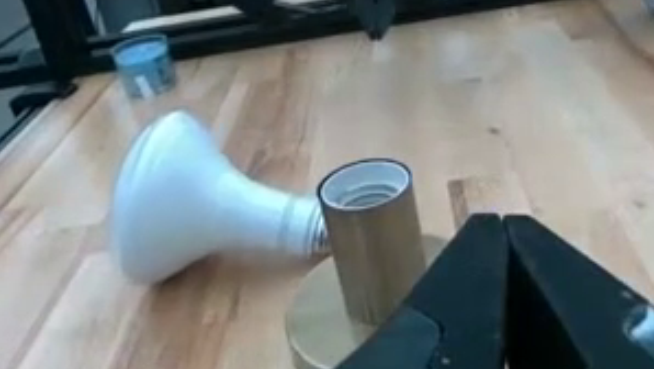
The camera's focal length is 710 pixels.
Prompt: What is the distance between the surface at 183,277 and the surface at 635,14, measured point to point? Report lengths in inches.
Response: 18.2 inches

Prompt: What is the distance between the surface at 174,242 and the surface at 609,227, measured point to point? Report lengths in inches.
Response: 8.8 inches

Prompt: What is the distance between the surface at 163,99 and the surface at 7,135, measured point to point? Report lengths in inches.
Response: 5.1 inches

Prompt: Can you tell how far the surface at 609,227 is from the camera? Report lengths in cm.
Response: 36.0 centimetres

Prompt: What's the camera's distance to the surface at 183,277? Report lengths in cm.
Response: 41.2 centimetres

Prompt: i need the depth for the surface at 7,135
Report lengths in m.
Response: 0.655 metres

